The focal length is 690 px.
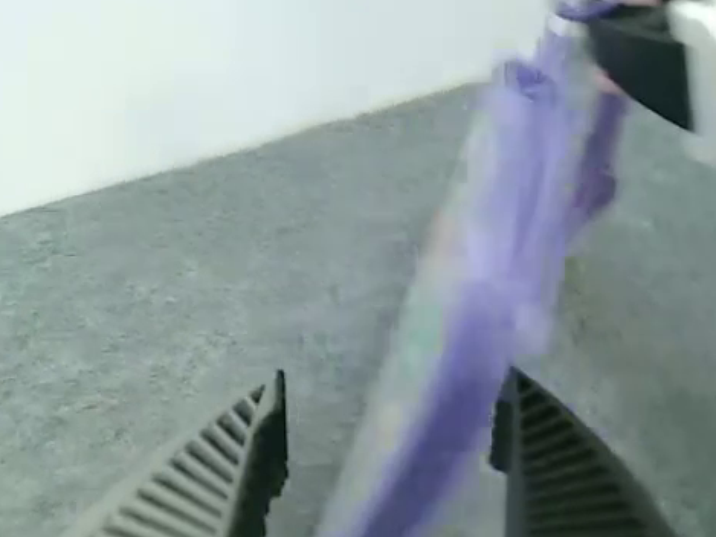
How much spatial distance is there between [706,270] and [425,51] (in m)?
0.28

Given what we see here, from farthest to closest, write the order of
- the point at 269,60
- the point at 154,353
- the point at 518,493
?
the point at 269,60, the point at 154,353, the point at 518,493

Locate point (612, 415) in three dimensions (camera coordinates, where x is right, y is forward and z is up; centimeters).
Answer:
(14.3, 39.1, -8.3)

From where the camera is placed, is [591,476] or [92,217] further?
[92,217]

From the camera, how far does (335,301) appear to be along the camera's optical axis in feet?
1.42

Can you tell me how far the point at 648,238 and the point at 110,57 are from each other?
1.272 ft

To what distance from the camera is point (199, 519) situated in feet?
0.29

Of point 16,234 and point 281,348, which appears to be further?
point 16,234

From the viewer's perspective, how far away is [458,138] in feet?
1.88

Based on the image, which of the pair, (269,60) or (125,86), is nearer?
(125,86)

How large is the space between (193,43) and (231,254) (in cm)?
14.6

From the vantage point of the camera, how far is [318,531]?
328mm

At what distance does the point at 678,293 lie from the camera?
46.4cm

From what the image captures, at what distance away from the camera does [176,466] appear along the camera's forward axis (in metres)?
0.10

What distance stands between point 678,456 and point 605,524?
326 mm

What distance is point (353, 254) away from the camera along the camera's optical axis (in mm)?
465

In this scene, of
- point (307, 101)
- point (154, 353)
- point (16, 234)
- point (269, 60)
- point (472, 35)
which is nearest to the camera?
point (154, 353)

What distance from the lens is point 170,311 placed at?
16.39 inches

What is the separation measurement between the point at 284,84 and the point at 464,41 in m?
0.18

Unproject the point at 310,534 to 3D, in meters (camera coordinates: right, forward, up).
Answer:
(-0.023, 0.327, -0.127)

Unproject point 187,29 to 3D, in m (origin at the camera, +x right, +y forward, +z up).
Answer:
(-0.114, 0.461, 0.159)

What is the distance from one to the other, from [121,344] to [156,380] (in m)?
0.04

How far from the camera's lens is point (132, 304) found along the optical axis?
16.45 inches
